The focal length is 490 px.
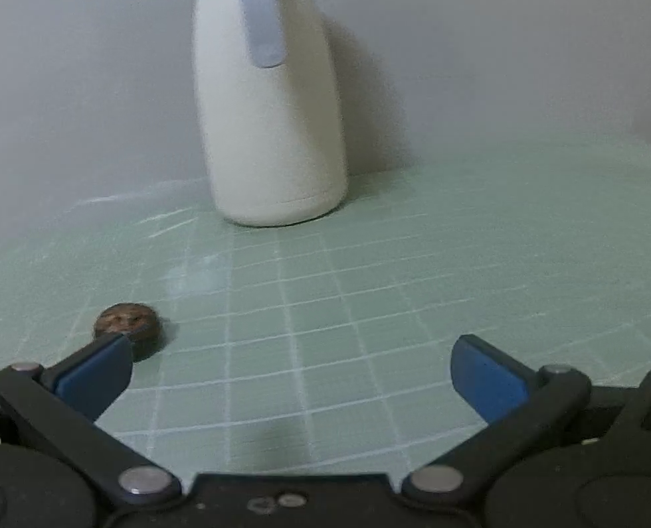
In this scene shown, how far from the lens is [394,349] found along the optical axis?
25.5cm

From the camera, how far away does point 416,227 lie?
393 mm

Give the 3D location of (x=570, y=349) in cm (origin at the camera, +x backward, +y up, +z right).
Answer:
(-23.2, -4.6, 12.7)

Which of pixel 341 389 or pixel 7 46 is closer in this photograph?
pixel 341 389

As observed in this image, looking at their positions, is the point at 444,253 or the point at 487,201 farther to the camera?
the point at 487,201

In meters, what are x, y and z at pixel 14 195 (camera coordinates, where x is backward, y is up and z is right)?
(-0.503, 0.076, -0.370)

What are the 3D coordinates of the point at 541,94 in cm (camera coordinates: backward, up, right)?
(-53.5, 19.9, 26.5)

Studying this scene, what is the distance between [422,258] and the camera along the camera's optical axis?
1.132 feet

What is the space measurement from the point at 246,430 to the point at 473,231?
0.242 metres

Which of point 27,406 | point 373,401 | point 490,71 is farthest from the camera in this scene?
point 490,71

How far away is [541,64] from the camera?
20.48 inches

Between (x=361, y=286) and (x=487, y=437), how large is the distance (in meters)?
0.249

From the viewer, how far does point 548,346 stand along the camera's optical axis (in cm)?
23.6

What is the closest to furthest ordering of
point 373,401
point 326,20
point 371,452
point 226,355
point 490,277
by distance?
point 371,452 → point 373,401 → point 226,355 → point 490,277 → point 326,20

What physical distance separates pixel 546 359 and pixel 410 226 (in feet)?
0.621

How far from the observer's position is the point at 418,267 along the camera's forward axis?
1.091 feet

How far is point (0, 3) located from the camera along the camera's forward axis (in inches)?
16.15

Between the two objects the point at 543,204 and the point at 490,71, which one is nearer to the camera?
the point at 543,204

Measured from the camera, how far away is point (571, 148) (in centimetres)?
53.8

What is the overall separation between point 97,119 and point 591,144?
0.588 meters

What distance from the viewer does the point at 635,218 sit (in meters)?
0.351

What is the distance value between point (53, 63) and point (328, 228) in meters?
0.356

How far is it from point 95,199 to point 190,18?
230 millimetres
